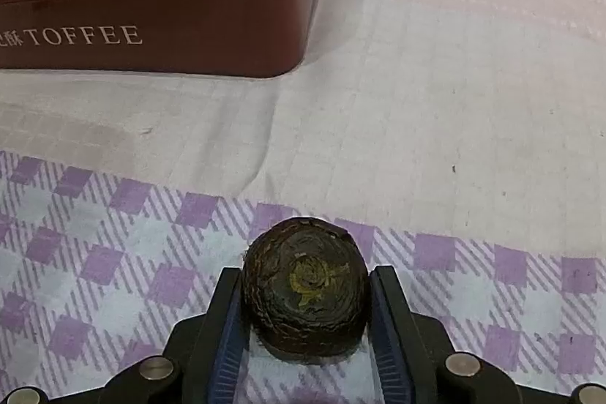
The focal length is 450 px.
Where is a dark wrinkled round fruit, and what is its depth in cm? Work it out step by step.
Position in the image: (307, 282)
Endpoints: (305, 217), (305, 360)
Apparent size = 360 - 217 = 143 px
Physical size ~ 3.7 cm
Distance = focal length * physical size / apparent size = 450 * 3.7 / 143 = 11.6 cm
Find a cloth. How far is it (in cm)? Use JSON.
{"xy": [599, 160], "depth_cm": 15.0}
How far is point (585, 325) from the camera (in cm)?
11.6
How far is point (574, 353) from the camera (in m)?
0.112
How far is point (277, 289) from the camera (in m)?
0.108
